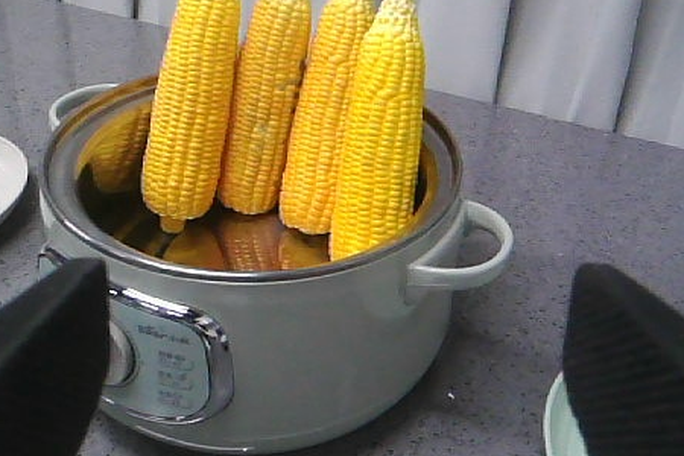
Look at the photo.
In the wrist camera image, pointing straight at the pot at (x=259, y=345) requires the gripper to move down.
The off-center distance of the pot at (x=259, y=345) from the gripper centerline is 3.8 cm to the left.
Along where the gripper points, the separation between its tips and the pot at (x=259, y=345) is 19.0 cm.
